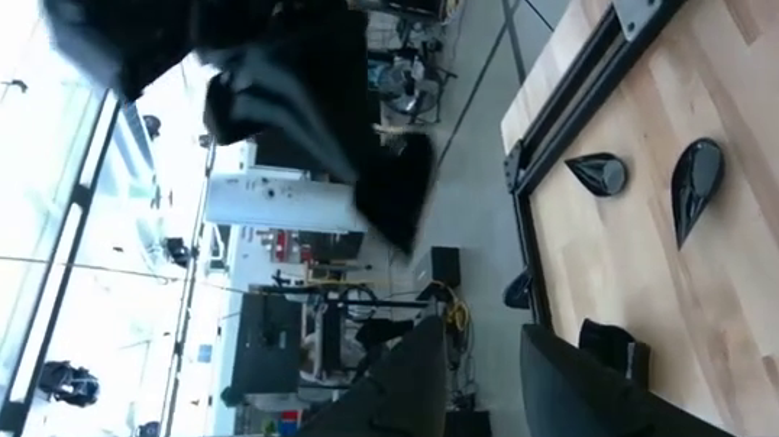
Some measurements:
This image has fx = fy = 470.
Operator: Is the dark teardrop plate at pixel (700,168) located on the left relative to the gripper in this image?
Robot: No.
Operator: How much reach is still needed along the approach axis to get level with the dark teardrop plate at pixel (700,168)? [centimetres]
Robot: About 30.5 cm.
